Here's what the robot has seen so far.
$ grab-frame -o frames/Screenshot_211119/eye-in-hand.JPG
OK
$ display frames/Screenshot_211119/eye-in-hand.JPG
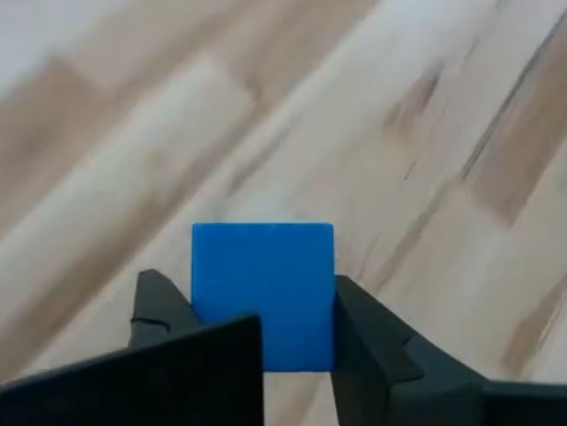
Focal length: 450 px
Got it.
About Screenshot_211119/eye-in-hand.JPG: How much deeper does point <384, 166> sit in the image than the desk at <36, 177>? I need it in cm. 4
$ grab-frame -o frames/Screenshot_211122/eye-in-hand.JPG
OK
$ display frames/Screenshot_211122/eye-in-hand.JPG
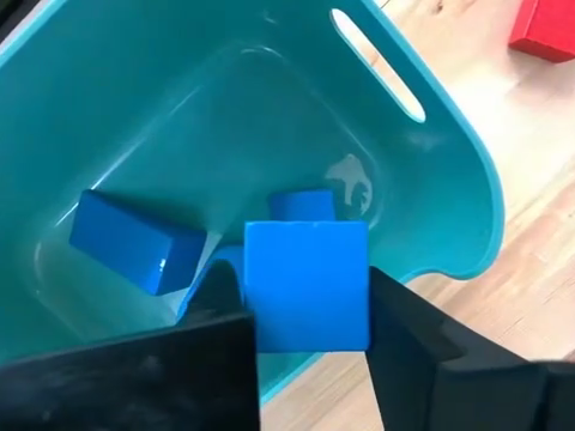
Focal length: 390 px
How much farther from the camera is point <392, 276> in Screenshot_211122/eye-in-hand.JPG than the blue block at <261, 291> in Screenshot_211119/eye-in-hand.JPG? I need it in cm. 7
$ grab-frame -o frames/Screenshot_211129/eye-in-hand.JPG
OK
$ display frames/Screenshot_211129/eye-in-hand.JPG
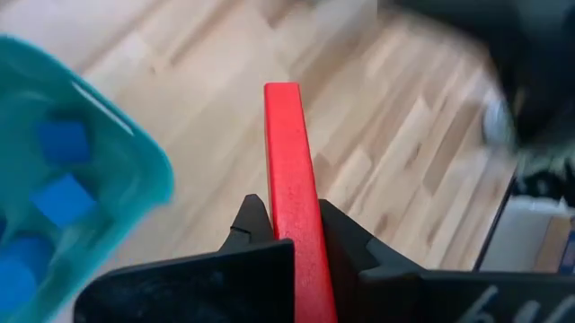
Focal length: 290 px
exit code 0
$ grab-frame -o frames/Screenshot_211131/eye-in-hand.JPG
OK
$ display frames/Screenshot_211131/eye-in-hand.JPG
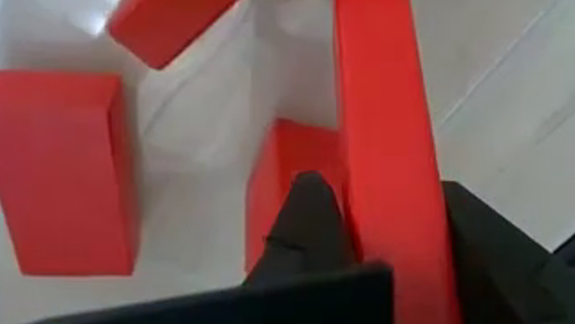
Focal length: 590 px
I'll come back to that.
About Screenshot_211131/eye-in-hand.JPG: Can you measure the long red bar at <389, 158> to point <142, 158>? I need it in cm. 11
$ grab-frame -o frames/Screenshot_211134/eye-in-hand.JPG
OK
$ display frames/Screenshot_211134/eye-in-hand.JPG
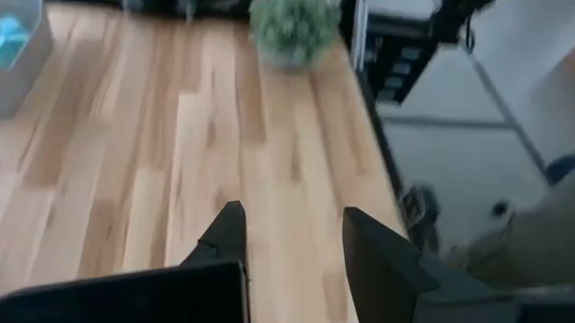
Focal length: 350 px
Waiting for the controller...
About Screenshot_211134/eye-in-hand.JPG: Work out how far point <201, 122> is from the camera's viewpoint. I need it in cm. 53
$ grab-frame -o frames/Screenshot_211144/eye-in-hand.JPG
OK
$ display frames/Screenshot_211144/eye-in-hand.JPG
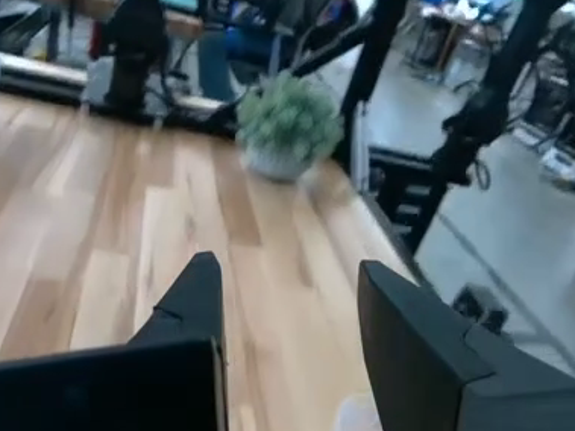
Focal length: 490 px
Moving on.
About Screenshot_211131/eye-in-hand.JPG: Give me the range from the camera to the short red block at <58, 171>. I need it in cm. 16
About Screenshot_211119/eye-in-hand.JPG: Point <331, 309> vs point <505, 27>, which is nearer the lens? point <331, 309>
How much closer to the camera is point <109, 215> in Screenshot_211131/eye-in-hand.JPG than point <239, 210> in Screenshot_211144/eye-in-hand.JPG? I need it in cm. 44
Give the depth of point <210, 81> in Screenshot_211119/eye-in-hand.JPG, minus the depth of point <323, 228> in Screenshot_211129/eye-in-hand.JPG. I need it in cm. 12
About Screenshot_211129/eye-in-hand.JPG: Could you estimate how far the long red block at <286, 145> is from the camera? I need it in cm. 11
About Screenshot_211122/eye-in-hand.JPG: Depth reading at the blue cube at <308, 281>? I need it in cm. 9
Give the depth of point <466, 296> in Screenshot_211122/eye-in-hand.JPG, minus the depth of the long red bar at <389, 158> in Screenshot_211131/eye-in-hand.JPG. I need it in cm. 11
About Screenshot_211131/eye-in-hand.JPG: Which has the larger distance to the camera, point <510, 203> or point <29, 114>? point <510, 203>
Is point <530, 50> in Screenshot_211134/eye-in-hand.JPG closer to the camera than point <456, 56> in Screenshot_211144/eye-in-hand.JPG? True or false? true
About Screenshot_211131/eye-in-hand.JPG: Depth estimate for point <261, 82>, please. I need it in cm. 17
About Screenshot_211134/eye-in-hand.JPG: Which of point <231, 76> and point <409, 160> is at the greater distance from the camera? point <409, 160>
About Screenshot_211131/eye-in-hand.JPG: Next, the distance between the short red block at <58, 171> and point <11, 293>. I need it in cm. 8
